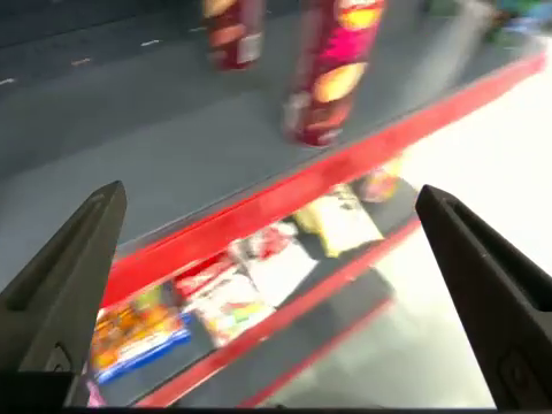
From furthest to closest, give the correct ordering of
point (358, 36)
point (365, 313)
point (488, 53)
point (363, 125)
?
point (365, 313), point (488, 53), point (363, 125), point (358, 36)

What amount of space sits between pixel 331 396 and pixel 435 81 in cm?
104.4

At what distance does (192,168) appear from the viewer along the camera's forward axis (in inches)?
15.24

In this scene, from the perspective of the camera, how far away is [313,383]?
4.042ft

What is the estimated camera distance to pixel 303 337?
1140mm

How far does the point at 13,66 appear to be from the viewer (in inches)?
17.29

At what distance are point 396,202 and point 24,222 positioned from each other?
846mm

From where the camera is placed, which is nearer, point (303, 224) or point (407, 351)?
point (303, 224)

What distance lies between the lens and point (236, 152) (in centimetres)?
40.7

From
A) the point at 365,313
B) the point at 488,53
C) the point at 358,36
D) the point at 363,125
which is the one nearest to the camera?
the point at 358,36

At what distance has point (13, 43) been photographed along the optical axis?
430 millimetres

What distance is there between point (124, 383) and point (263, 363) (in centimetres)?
53.0

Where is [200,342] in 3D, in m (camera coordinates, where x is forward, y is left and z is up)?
(0.677, 0.137, -0.246)

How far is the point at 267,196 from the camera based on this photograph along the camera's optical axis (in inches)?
14.80

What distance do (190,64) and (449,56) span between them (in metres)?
0.378

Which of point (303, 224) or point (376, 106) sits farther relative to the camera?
point (303, 224)

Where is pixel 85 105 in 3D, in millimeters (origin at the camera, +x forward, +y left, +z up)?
(441, 229, 123)

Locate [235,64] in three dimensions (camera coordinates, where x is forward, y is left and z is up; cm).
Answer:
(50.6, 5.5, 19.0)

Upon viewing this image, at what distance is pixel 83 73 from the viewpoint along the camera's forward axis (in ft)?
1.580

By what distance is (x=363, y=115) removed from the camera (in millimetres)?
458

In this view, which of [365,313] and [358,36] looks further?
[365,313]

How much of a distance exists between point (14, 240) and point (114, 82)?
251 mm

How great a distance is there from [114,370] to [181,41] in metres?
0.530
